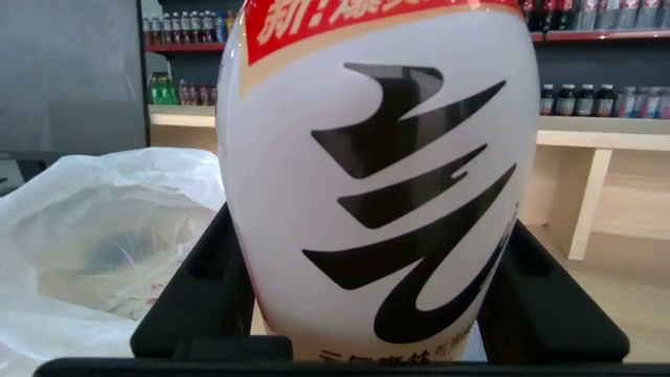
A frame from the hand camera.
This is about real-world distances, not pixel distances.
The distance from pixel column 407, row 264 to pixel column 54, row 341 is 14.4 inches.
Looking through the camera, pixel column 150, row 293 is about 15.9 inches away.
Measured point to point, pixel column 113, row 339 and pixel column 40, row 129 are 19.6 inches apart.
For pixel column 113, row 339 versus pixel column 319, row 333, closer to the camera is pixel column 319, row 333.
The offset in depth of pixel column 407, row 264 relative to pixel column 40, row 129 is -20.9 inches.
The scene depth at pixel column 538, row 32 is 60.8 inches.
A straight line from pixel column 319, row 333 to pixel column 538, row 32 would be 74.8 inches long.
